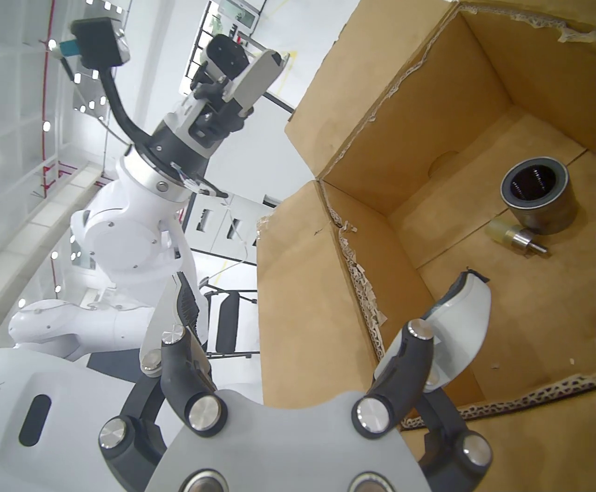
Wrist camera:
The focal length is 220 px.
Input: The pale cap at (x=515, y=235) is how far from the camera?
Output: 9.1 in
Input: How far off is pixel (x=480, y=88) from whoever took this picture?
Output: 9.5 in
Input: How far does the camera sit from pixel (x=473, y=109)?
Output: 10.3 in
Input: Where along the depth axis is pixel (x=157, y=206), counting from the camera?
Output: 9.3 in
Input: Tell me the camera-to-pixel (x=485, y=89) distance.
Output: 9.6 in
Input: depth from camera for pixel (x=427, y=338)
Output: 3.1 in
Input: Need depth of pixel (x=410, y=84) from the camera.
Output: 9.2 in
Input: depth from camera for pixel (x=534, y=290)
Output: 8.5 in
